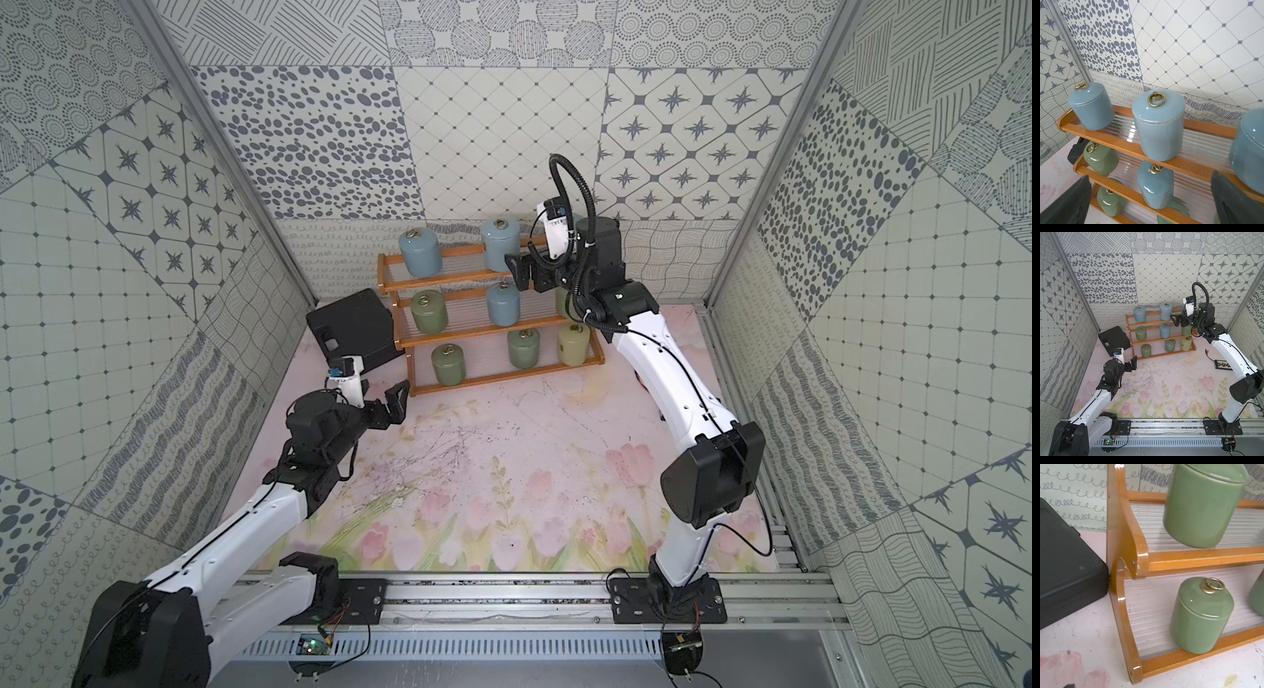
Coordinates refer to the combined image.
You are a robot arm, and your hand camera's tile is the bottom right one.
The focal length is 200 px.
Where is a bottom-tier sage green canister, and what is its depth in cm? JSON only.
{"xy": [1201, 619], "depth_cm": 23.9}
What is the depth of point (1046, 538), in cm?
30.9
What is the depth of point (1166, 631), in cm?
32.0
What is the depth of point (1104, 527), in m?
0.490
